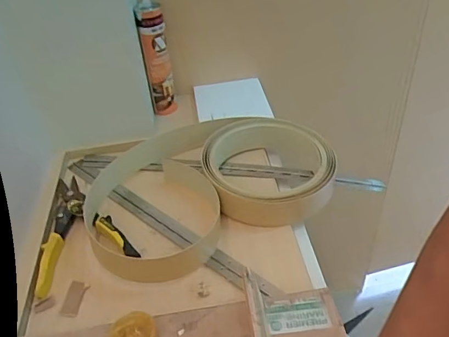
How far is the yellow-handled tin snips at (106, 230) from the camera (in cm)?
65.9
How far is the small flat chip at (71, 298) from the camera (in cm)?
57.7
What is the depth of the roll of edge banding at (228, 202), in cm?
70.7
